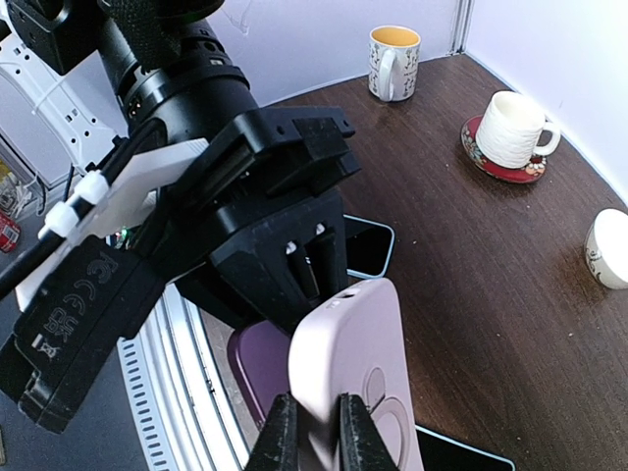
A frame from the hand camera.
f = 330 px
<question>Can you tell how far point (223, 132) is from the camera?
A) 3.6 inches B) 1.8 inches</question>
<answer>A)</answer>
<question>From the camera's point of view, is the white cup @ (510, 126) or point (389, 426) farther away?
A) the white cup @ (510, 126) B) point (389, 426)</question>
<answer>A)</answer>
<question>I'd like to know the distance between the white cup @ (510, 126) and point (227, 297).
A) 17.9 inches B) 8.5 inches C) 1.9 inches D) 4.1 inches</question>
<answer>A)</answer>
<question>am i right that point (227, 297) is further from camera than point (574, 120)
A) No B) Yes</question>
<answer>A)</answer>
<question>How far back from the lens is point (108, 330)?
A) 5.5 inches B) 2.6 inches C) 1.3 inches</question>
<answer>B)</answer>
